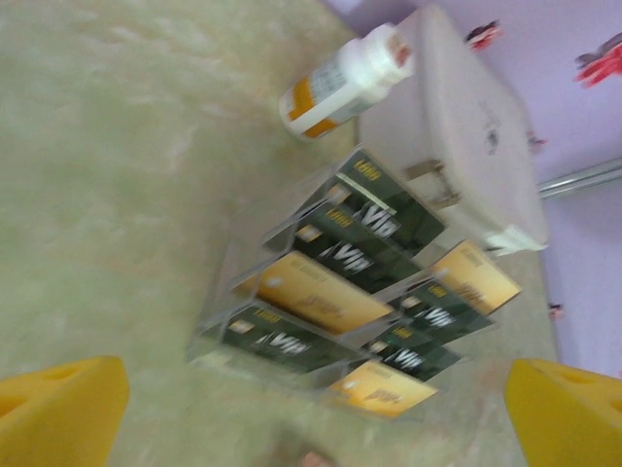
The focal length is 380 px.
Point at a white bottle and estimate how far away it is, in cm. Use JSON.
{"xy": [355, 80], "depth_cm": 27.4}
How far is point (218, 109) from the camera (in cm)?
28.3
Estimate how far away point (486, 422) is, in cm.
43.6
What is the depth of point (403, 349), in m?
0.273
